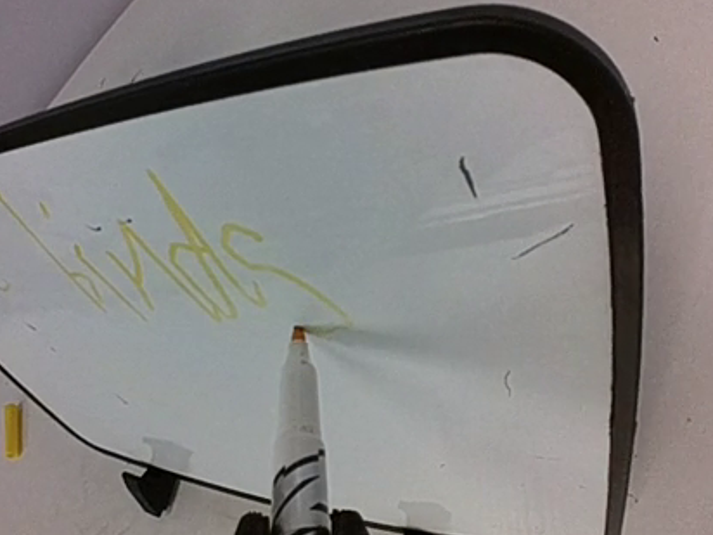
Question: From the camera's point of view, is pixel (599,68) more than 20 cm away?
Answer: no

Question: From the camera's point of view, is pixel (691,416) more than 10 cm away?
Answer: yes

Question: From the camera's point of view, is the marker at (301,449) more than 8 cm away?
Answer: yes

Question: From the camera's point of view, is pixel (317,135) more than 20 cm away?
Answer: no

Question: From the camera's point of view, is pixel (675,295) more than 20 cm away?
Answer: yes

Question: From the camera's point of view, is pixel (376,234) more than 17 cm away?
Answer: no

